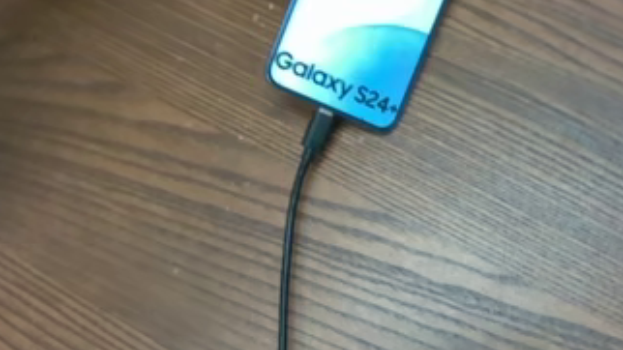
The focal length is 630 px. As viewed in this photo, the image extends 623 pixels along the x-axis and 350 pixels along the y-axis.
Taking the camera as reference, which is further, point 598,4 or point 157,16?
point 157,16

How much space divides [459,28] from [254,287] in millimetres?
183

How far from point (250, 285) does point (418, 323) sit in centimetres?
9.3

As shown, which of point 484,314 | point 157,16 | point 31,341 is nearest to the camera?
point 484,314

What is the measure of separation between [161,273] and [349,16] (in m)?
0.174

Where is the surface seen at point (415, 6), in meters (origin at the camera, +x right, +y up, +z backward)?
(0.054, 0.087, -0.329)

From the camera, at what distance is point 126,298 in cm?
35.4

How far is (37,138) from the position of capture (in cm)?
39.0

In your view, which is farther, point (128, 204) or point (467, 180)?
point (128, 204)

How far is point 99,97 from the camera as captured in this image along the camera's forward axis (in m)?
0.388

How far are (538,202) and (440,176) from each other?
0.053 m

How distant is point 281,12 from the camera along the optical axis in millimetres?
376

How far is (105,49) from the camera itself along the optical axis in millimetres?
395

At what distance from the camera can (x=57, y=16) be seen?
1.336 feet

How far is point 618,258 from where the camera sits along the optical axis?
12.13 inches

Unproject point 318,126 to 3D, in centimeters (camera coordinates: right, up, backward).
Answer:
(0.4, 2.6, -34.4)

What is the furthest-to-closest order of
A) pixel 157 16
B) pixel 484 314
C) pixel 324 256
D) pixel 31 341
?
pixel 157 16 → pixel 31 341 → pixel 324 256 → pixel 484 314

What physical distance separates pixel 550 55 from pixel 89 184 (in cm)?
27.1

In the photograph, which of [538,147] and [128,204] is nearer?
[538,147]

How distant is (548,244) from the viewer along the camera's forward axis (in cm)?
31.6

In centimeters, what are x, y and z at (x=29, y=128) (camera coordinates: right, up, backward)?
(-17.2, 2.8, -39.3)

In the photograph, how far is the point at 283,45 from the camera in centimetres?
33.6
